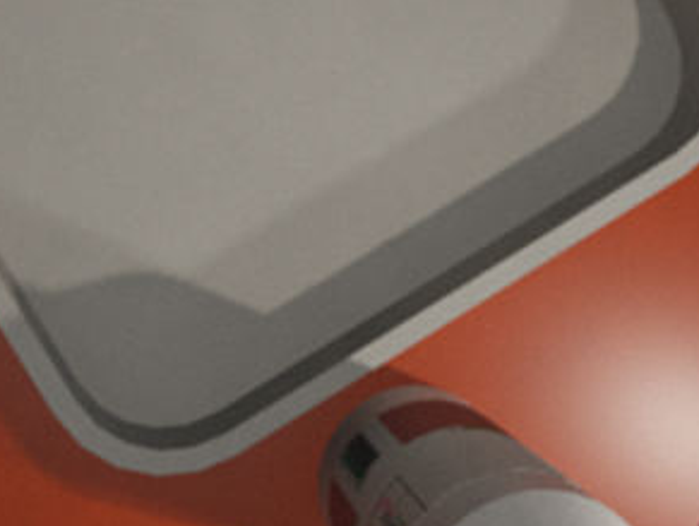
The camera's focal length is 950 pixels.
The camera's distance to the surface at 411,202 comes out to 29.3 centimetres.
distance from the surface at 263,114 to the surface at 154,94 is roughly 3.2 centimetres
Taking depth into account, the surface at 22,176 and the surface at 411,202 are 11.6 centimetres apart.
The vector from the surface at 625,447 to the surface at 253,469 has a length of 12.1 centimetres.
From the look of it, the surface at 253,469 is 29.5 centimetres from the camera.
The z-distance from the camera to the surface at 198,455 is 26.6 centimetres.
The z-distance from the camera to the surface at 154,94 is 26.9 centimetres.
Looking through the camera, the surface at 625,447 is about 32.6 centimetres away.
